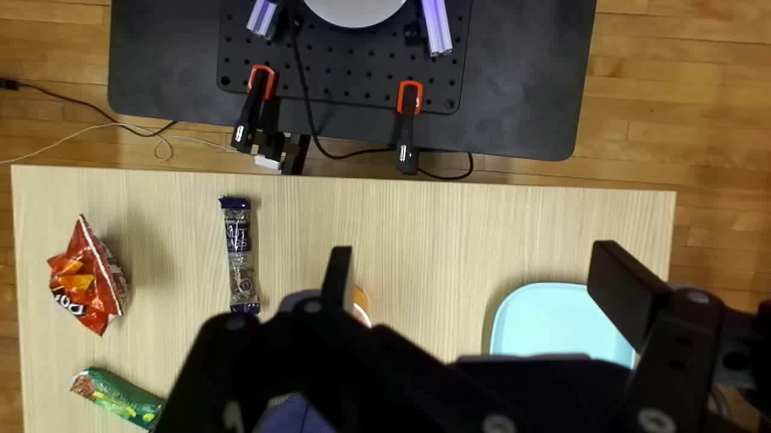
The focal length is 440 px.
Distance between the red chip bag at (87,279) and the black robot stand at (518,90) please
It's about 0.586 m.
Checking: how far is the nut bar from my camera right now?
It's 0.590 m away.
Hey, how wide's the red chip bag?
0.107 m
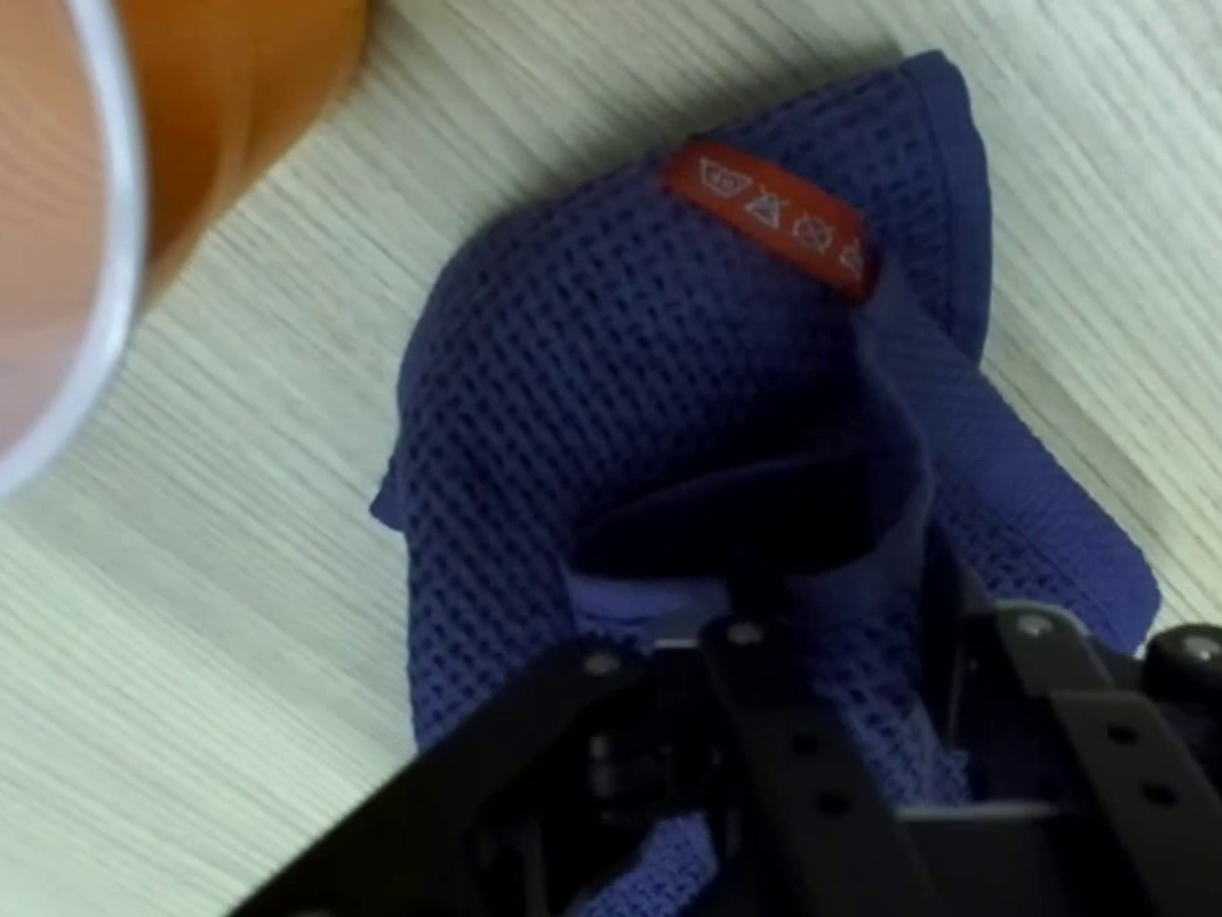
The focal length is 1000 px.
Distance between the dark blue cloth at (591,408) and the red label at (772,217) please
It's about 0.046 m.
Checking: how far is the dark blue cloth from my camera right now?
It's 0.181 m away.
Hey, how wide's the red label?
0.012 m
